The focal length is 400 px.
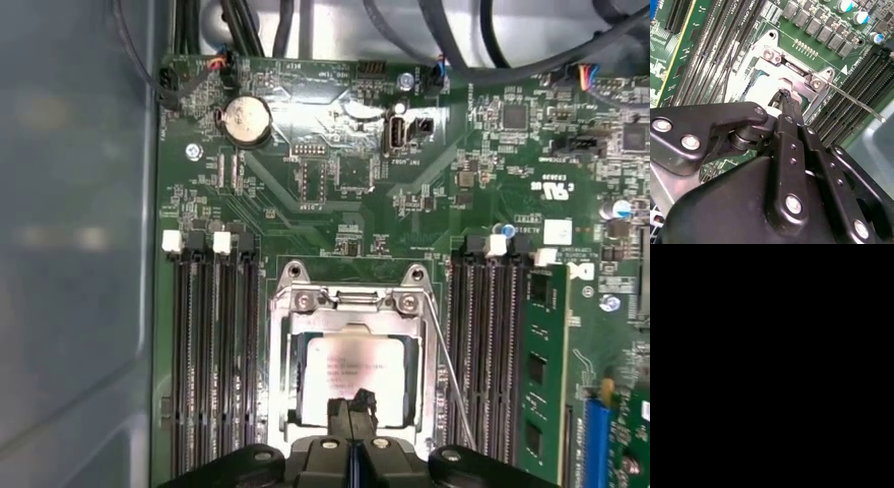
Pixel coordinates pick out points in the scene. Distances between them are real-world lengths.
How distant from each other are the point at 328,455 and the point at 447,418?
103 millimetres

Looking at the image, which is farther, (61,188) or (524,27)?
(524,27)

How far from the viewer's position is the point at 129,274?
163 millimetres

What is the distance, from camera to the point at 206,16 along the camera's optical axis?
0.196 metres

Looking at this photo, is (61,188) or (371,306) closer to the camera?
(61,188)

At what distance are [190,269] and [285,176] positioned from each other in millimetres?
60

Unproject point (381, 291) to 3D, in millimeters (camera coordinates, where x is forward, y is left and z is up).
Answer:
(181, -26, -19)

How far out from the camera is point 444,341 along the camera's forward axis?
7.30 inches

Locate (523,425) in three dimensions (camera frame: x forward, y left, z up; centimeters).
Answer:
(18.0, -9.0, -7.9)

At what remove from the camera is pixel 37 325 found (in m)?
0.107

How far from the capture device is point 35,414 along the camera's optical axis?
0.354 ft

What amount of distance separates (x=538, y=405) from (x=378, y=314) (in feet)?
0.253

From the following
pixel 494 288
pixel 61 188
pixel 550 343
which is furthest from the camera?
pixel 494 288

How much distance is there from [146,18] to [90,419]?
6.34 inches

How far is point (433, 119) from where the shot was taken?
186 mm

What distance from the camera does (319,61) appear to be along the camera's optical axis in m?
0.184

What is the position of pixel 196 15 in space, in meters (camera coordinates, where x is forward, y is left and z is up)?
(0.197, 0.063, 0.115)

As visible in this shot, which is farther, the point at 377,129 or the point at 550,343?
the point at 377,129

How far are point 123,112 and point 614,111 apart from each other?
219 millimetres

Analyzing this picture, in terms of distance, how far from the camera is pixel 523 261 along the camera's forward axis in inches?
7.07

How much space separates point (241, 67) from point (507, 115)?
0.126 meters

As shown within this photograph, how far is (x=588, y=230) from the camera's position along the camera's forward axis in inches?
7.47

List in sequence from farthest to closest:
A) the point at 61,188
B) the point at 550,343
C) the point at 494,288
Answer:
the point at 494,288 → the point at 550,343 → the point at 61,188
